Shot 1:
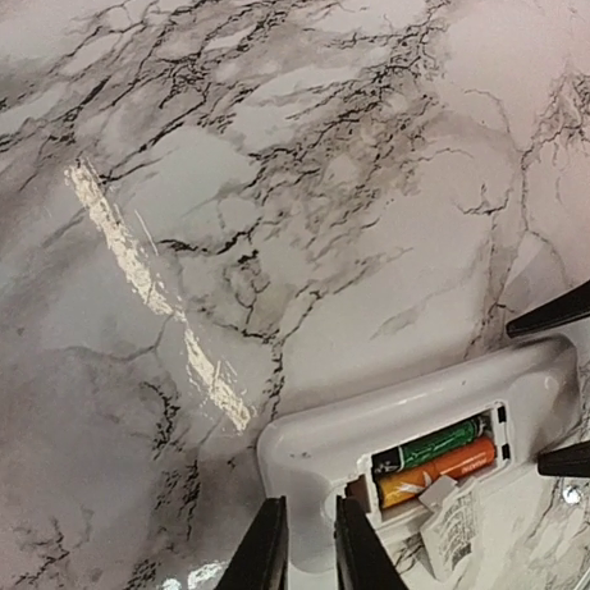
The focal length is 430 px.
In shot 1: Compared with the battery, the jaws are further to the left in the image.
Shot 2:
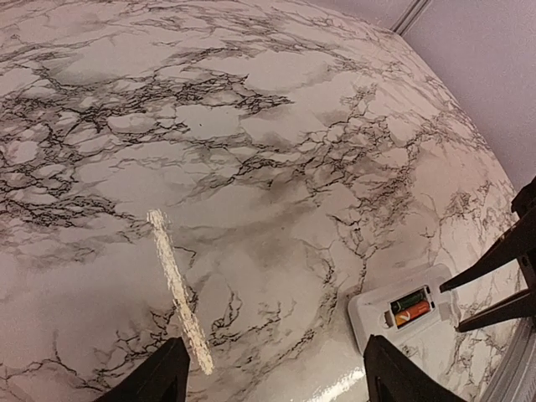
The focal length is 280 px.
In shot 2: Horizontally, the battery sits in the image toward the right.
